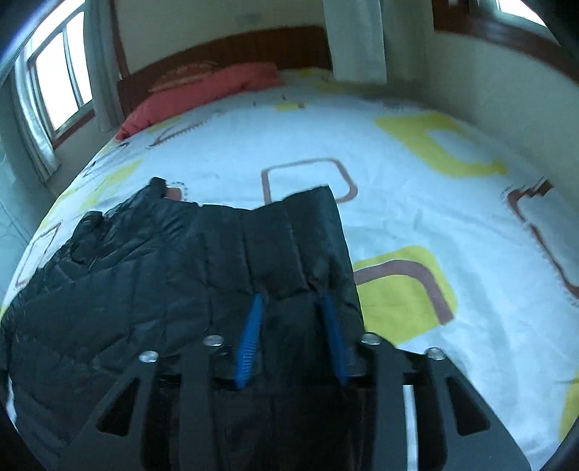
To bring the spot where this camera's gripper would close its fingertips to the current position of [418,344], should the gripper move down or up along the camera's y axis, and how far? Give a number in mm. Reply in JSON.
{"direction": "down", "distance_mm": 35}

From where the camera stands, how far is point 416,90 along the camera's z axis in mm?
523

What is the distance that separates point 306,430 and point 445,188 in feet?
0.99

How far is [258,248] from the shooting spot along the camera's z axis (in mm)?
168

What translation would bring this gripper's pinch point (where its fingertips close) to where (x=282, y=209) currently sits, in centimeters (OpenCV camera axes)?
(-0.9, -6.5, 5.1)

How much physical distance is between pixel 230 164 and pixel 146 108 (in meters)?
0.92

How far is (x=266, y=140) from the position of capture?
0.39 m

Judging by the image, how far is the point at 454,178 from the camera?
0.828 feet

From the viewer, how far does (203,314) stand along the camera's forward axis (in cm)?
14.6

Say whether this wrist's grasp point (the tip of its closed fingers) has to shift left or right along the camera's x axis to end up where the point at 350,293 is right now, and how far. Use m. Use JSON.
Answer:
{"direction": "right", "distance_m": 0.035}

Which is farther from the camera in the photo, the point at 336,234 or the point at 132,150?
the point at 132,150

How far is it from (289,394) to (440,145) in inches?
17.33

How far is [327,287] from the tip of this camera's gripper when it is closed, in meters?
0.02

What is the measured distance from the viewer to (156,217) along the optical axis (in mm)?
238

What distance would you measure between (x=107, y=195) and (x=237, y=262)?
47.5 centimetres

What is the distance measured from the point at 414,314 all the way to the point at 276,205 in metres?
0.14

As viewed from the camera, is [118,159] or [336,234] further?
[118,159]

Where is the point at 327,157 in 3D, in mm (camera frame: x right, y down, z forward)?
(53, -132, 315)

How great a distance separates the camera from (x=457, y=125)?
0.37m

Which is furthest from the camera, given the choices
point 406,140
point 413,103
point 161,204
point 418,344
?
point 413,103

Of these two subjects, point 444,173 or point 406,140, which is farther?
point 406,140

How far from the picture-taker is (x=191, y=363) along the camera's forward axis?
2.45 inches

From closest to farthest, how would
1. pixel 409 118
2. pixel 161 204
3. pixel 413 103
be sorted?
1. pixel 161 204
2. pixel 409 118
3. pixel 413 103

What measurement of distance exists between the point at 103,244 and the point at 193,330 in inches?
8.70

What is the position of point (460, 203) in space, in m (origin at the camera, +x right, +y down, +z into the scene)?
(0.212, -0.052, 0.219)

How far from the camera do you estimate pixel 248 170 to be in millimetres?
320

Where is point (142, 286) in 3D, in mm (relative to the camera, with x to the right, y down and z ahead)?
(-137, 38, 168)
